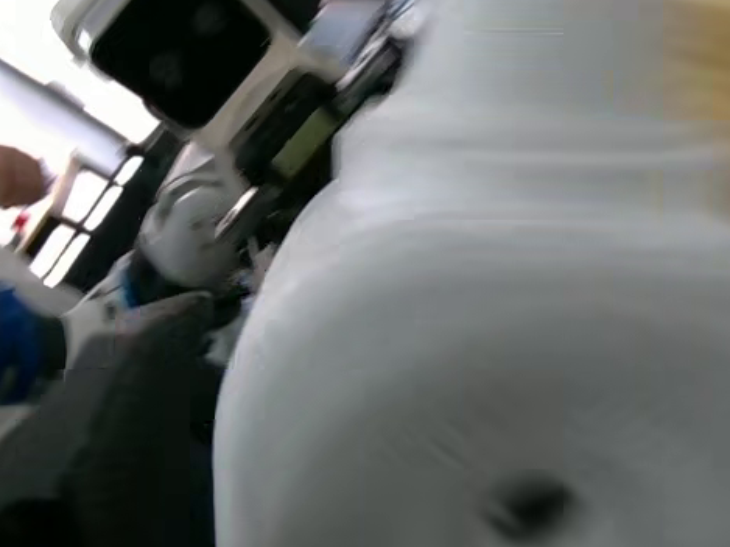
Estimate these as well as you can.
Q: how far away is the spot at (302, 131) from the camera in this shot
A: 16.4 cm
Q: closer one? the spot at (394, 229) / the spot at (382, 56)
A: the spot at (394, 229)
Q: If I'm looking through this camera, how far away is the spot at (651, 242)?
A: 5.8 cm
Q: Checking: how far is the spot at (100, 435) from my camera right now?
A: 6.7 cm
Q: From where this photo was taken, how far away is the spot at (523, 287)?
A: 5.6 cm
Q: Estimate depth: the spot at (137, 525).
A: 6.8 cm
Q: Estimate the distance that separates the spot at (523, 287) and the spot at (394, 229).
A: 1.4 cm
